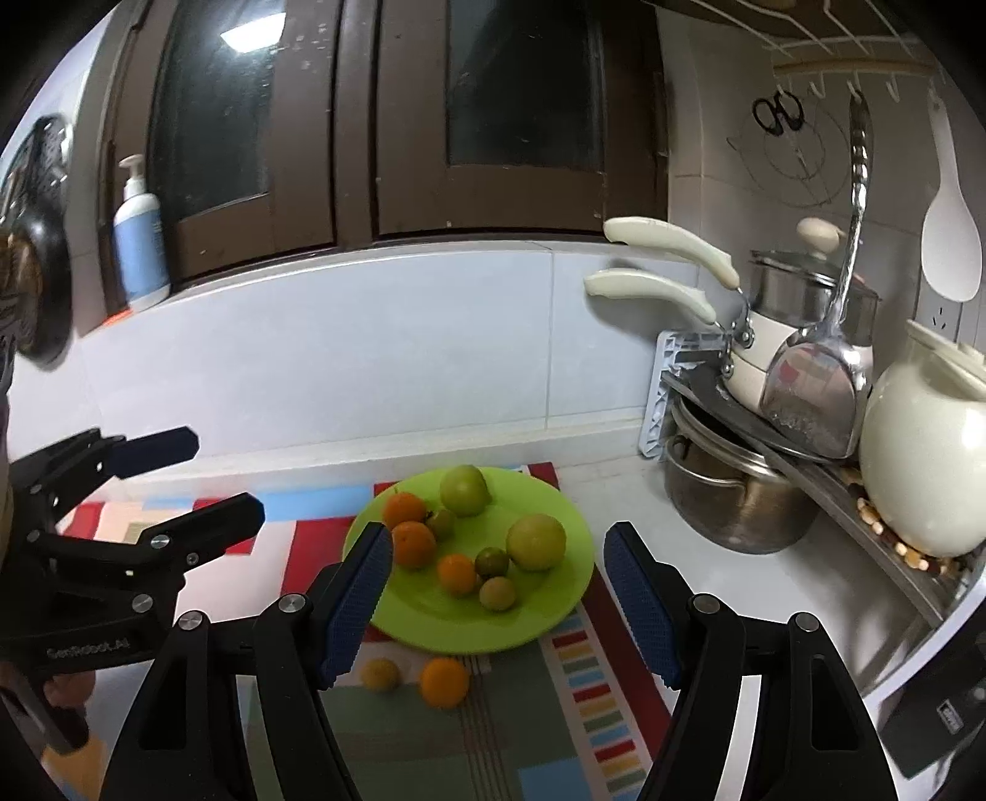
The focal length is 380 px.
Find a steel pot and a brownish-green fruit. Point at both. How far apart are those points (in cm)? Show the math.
Steel pot: pixel (720, 485), depth ≈ 27.6 cm
Brownish-green fruit: pixel (463, 490), depth ≈ 35.3 cm
Offset across the image ≈ 21.9 cm
Depth offset = 35.3 − 27.6 = 7.7 cm
Distance = √(offset across the image² + depth offset²) = √(21.9² + 7.7²) = 23.2 cm
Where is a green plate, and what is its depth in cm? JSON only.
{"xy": [416, 610], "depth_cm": 26.8}
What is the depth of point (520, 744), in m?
0.180
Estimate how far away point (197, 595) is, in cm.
25.4
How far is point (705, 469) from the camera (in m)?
0.314
